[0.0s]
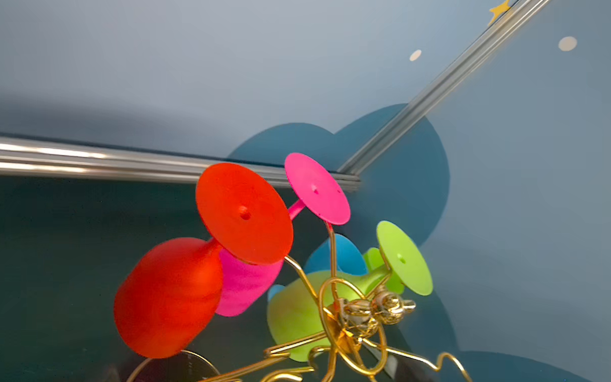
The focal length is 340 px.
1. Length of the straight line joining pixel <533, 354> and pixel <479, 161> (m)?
0.370 meters
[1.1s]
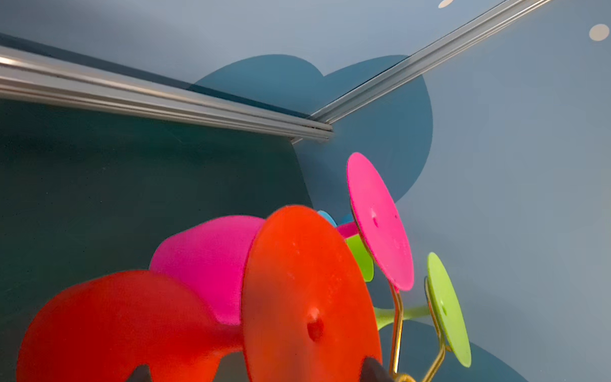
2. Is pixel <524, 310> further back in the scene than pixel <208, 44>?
Yes
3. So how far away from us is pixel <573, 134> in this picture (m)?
0.676 meters
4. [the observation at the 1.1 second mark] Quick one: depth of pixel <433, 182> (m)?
0.778 meters
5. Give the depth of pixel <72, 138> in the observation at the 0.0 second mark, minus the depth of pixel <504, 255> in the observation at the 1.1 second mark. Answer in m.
-0.312 meters
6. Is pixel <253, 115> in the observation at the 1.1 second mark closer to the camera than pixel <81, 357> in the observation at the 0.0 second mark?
No
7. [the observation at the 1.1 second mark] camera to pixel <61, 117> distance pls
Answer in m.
0.352 meters
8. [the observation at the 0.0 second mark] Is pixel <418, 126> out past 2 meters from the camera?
No
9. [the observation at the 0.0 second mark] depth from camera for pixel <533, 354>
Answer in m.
0.758 meters
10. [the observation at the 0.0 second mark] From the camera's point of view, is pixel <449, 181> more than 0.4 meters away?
Yes
